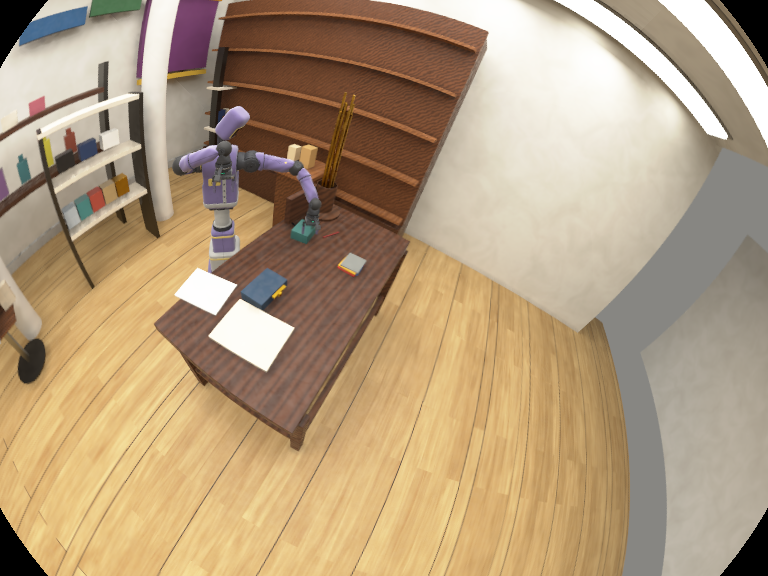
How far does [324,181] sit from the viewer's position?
1.617 meters

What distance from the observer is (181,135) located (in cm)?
283.2

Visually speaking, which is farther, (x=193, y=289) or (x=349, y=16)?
(x=349, y=16)

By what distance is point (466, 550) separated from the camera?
111.6cm

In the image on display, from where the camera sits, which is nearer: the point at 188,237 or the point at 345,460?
the point at 345,460

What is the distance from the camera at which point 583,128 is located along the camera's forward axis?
1.838 m

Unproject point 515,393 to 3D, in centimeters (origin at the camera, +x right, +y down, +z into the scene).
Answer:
(124.7, 100.1, 218.5)

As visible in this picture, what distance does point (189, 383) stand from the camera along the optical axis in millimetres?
1383

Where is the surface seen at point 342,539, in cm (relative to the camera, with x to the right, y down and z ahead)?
(-24.3, 147.1, 105.4)

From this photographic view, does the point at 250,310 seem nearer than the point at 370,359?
Yes

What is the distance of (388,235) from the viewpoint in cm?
184.3

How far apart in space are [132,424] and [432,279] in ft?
10.042

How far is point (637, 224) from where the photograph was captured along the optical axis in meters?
2.076

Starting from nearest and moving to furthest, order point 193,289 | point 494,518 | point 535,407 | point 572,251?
1. point 193,289
2. point 494,518
3. point 535,407
4. point 572,251

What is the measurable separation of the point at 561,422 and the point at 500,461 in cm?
98.2

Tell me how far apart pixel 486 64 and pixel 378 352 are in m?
2.944

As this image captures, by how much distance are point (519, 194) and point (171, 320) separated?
3.179 m

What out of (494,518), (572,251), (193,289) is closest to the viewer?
(193,289)

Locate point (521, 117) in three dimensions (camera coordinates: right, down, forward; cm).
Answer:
(139.5, -173.0, 207.0)

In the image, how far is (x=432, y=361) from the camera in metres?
2.177

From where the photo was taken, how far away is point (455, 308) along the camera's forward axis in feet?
8.950

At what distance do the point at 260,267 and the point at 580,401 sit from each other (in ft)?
11.308

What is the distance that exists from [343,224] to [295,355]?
1.025 m
